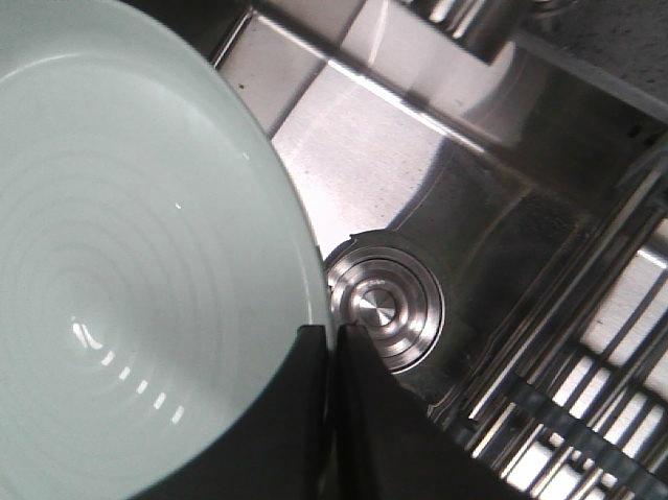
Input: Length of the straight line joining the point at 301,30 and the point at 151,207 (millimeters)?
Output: I get 389 millimeters.
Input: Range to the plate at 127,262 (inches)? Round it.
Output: Roughly 6 inches.
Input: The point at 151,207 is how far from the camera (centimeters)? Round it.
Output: Roughly 14 centimeters from the viewpoint.
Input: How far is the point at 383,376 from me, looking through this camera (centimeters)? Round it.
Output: Maybe 9 centimeters.
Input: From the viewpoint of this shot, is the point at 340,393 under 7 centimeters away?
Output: No
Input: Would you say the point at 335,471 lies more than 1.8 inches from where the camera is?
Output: Yes
